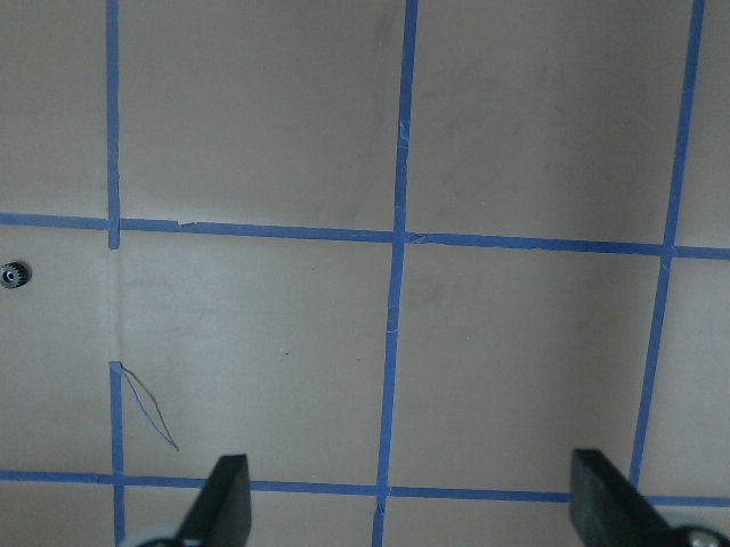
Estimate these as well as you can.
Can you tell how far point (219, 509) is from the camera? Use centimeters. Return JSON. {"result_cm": 11.7}
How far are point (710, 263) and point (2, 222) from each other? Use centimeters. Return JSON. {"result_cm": 62.0}
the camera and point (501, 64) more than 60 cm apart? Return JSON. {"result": false}
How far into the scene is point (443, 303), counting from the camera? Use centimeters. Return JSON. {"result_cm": 47.3}
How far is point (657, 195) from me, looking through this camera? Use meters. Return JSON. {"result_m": 0.460}
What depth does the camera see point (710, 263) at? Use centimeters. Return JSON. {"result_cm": 47.1}
